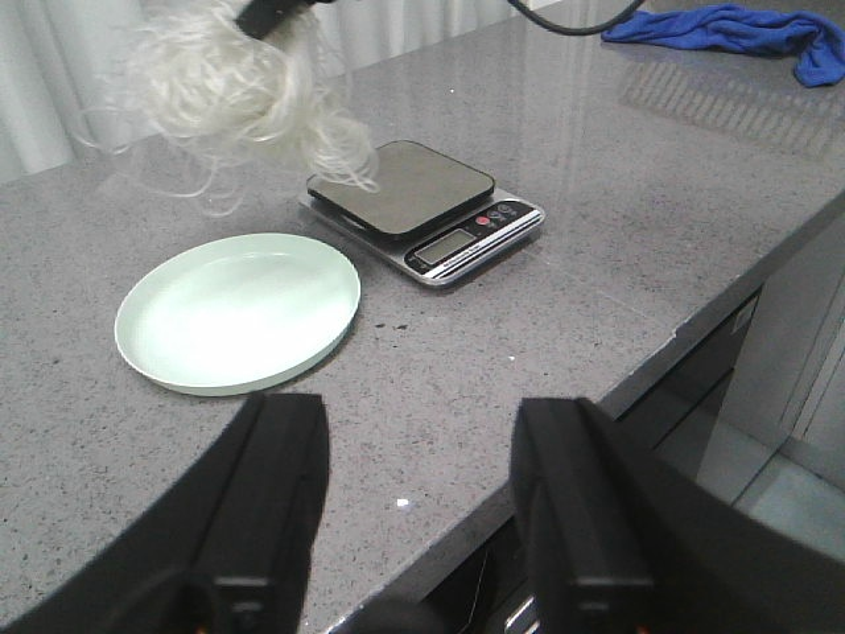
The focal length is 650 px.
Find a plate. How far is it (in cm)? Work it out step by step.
Position in the image: (235, 316)
Edge pixels: (118, 345), (360, 284)
Span in pixels = sqrt((360 - 118)**2 + (345 - 284)**2) = 250 px
Physical span ~ 17.9 cm
Distance from the camera = focal length * physical span / span in pixels = 650 * 17.9 / 250 = 46.5 cm
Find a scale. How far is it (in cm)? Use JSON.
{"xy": [439, 218], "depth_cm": 55.8}
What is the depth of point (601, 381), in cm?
44.5
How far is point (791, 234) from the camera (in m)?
0.577
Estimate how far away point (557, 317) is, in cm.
49.9
